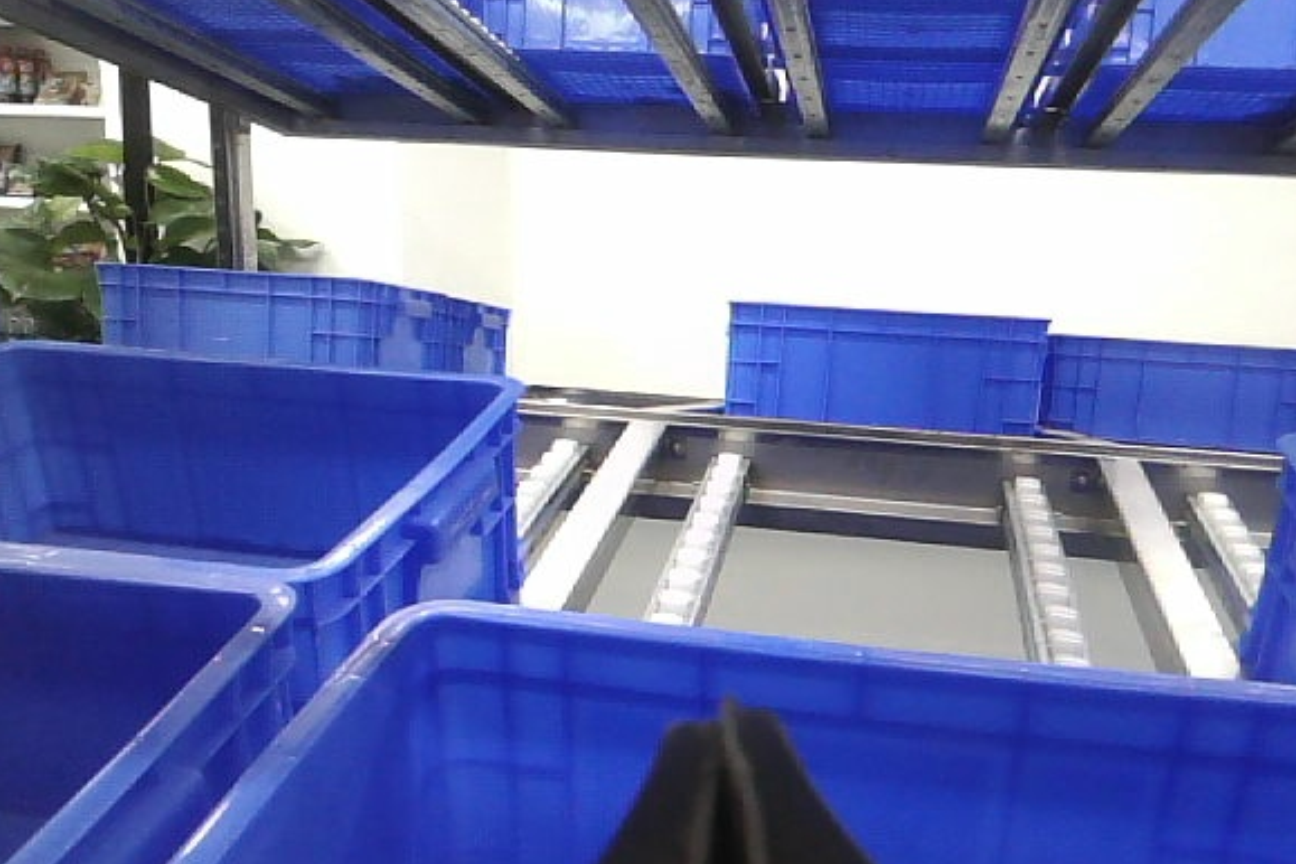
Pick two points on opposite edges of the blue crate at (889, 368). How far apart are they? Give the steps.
Actual size: about 40.0 cm
Edge pixels: (728, 359), (1041, 377)
Size in pixels = sqrt((1041 - 728)^2 + (377 - 359)^2) = 314 px
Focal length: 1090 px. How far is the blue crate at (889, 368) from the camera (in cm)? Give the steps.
Depth = focal length * actual size / size in pixels = 1090 * 40.0 / 314 = 138.9 cm
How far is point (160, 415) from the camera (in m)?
0.840
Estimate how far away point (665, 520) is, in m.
1.106
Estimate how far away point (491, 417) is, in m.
0.723
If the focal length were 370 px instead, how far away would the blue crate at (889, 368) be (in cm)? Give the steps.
Depth = focal length * actual size / size in pixels = 370 * 40.0 / 314 = 47.1 cm
